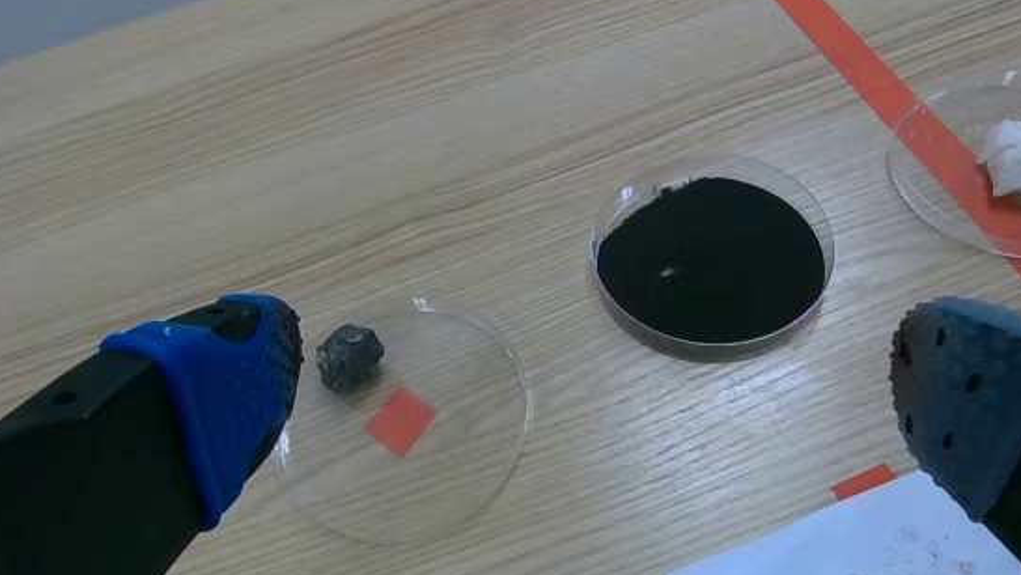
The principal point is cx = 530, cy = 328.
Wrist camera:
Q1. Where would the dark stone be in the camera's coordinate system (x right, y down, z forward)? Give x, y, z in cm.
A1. -6.3, 0.9, 25.8

